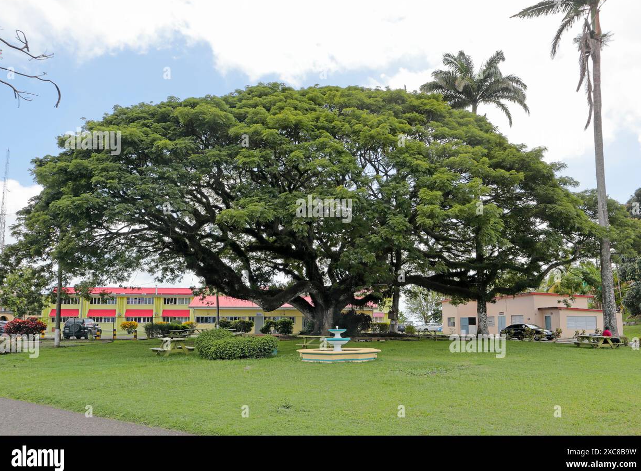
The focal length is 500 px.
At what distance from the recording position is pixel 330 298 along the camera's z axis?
90.8ft

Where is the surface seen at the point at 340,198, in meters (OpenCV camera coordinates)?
(0.73, -1.37, 18.52)

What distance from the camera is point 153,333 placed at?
3662 cm

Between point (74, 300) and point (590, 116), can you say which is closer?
point (590, 116)

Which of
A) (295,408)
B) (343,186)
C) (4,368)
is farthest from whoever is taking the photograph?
(343,186)

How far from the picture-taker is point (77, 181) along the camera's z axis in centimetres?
1941

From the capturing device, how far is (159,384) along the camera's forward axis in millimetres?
12075

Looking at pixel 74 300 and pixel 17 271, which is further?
pixel 74 300

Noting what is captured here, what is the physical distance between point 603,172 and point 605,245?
3830 mm

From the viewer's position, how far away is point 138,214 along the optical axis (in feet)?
65.5

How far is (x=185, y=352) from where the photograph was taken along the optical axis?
20671 mm

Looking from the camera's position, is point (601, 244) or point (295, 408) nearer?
point (295, 408)

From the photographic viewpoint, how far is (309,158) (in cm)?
1993

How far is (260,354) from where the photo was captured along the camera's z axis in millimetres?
18349

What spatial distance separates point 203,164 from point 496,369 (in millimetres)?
13042

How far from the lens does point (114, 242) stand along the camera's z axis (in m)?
22.4

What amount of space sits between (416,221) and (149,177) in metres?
10.5

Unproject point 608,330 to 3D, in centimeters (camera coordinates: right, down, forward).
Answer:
(1393, 461, 2410)

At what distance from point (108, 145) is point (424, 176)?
496 inches

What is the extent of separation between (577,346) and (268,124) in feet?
59.5

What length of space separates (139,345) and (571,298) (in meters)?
31.2

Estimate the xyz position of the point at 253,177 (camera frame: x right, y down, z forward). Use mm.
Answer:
(-2897, -2517, 21555)
